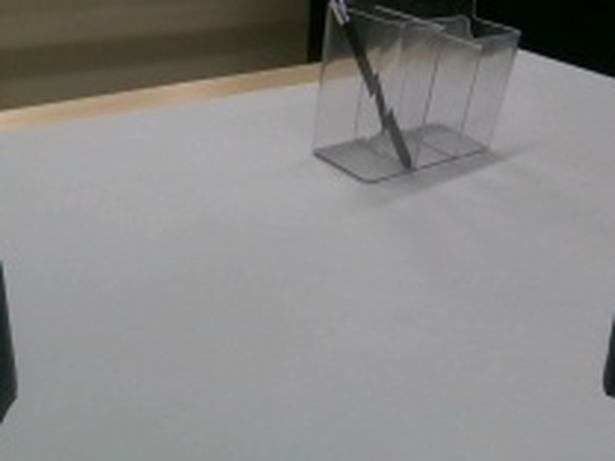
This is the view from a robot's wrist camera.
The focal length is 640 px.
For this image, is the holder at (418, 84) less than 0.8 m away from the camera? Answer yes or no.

yes

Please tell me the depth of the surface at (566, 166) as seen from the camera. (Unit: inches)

Estimated at 18.5 in.

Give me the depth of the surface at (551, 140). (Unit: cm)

It's about 51.3 cm away.

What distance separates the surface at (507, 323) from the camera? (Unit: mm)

300 mm from the camera.

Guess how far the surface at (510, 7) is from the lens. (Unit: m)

Roughly 1.182 m.

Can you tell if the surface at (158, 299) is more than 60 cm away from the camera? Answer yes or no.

no

